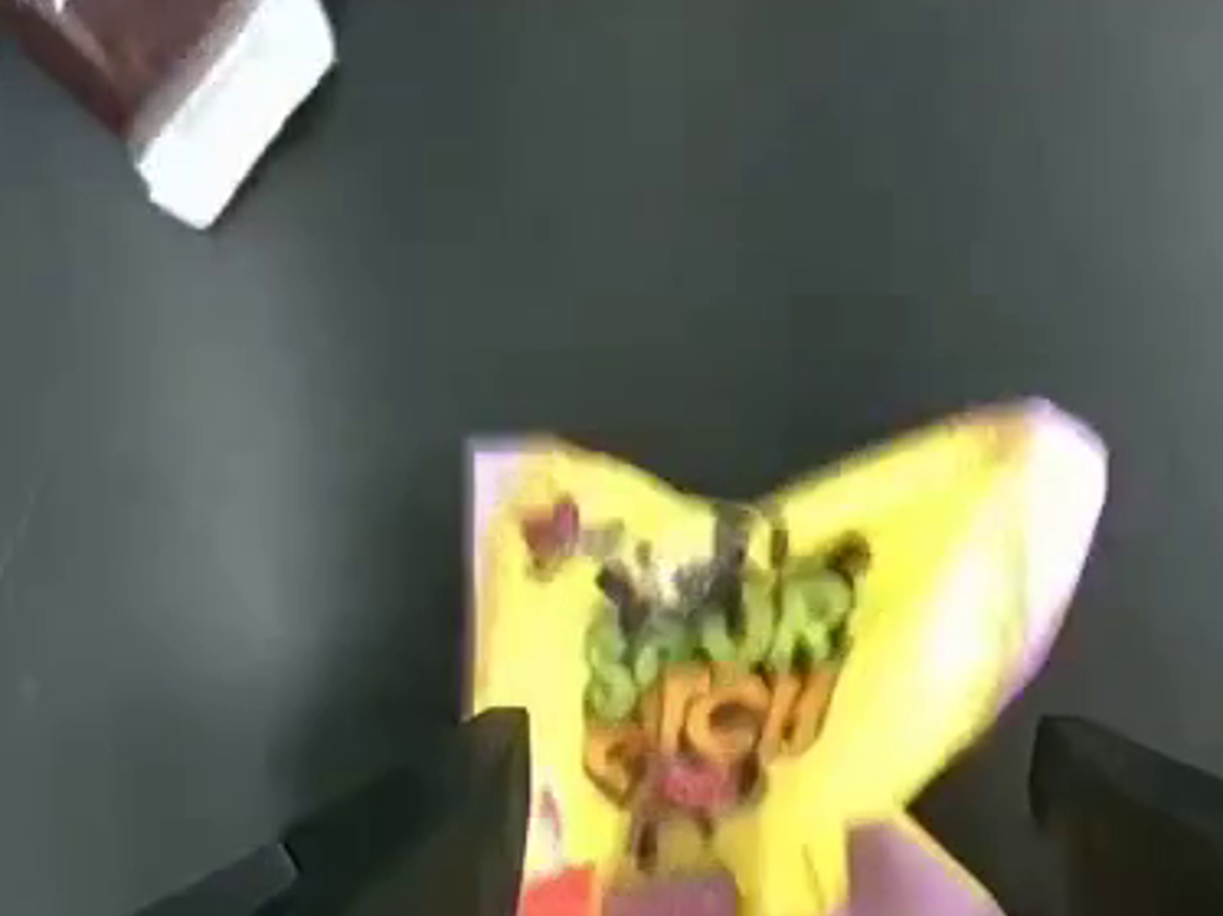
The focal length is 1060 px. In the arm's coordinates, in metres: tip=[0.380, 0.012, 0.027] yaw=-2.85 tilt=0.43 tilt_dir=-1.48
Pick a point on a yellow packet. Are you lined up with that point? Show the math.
Yellow packet: pixel (747, 734)
Spot straight below the gripper: (791, 763)
Gap right in the picture ≈ -0.006 m
Gap up in the picture ≈ 0.004 m
Picture right, in the arm's axes = (cos(yaw), sin(yaw)) = (cos(-2.85), sin(-2.85)) = (-0.958, -0.287)
Picture up, in the arm's axes = (-sin(yaw), cos(yaw)) = (0.287, -0.958)
Move = gap right · picture right + gap up · picture up = -0.006 · (-0.958, -0.287) + 0.004 · (0.287, -0.958) = (0.007, -0.002) m
New position = tip + move = (0.380, 0.012) + (0.007, -0.002) = (0.387, 0.010) m
Distance to move = √(0.007² + (-0.002)²) = 0.007 m
Lined up (within 0.02 m)? 0.007 < 0.02, so yes
